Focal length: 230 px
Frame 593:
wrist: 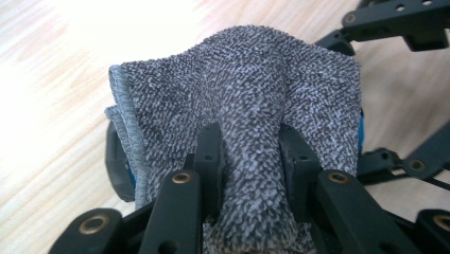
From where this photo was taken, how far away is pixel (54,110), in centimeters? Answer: 18.5 cm
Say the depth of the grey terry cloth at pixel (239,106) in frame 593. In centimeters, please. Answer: 8.6 cm
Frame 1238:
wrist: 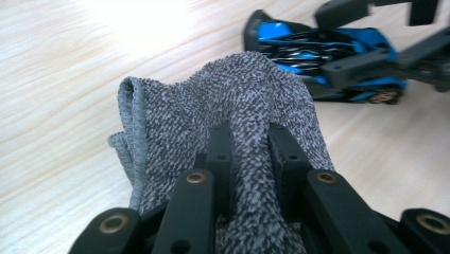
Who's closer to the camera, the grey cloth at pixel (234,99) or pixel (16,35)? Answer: the grey cloth at pixel (234,99)
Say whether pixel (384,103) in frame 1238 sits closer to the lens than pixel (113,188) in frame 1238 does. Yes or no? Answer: no
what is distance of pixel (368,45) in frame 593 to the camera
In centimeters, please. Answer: 17.7 cm
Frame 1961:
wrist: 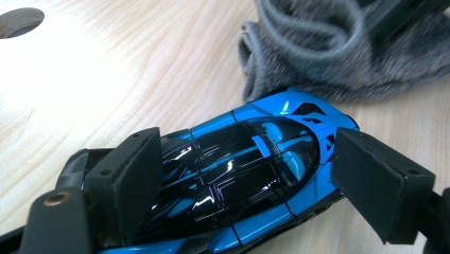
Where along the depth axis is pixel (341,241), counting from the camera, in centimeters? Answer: 11.2 cm
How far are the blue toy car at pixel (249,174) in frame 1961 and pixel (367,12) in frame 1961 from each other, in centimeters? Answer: 10.6 cm
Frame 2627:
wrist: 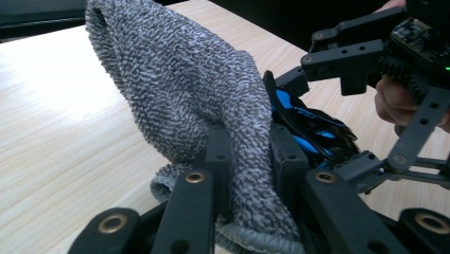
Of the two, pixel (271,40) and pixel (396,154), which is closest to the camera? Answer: pixel (396,154)
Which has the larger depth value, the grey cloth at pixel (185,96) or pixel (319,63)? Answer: pixel (319,63)
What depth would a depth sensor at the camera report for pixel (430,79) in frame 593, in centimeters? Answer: 16.0 cm
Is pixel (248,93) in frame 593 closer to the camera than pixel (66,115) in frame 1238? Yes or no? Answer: yes
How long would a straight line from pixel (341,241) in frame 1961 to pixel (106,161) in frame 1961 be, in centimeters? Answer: 11.2 cm
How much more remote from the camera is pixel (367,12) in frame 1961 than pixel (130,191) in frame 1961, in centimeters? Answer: 5.3 cm
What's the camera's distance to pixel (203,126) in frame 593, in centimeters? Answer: 9.1 cm
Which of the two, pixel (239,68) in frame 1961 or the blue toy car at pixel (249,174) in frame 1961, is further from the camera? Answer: pixel (239,68) in frame 1961
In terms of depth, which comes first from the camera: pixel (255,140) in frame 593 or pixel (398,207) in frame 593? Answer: pixel (255,140) in frame 593
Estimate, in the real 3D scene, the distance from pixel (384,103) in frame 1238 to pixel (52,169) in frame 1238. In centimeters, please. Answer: 26.4 cm
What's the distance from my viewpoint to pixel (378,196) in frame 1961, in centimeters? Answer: 6.7 cm
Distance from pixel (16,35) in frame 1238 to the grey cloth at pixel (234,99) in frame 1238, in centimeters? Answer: 21.3 cm
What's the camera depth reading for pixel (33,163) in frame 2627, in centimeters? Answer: 20.7 cm
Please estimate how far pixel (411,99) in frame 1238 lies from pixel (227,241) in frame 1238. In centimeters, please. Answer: 23.0 cm
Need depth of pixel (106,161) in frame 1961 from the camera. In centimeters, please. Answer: 6.8 cm
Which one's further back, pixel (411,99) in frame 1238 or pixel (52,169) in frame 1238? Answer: pixel (411,99) in frame 1238
